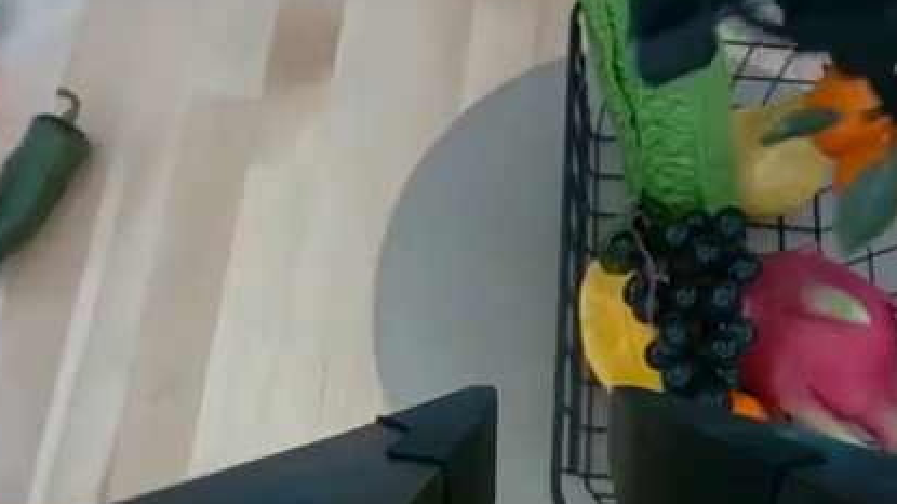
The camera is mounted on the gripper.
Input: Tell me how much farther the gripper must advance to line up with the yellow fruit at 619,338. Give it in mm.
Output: About 272 millimetres, forward only.
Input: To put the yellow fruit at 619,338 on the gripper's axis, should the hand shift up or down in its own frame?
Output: You'd move down.
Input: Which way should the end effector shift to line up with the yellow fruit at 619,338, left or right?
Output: Pretty sure it's right.
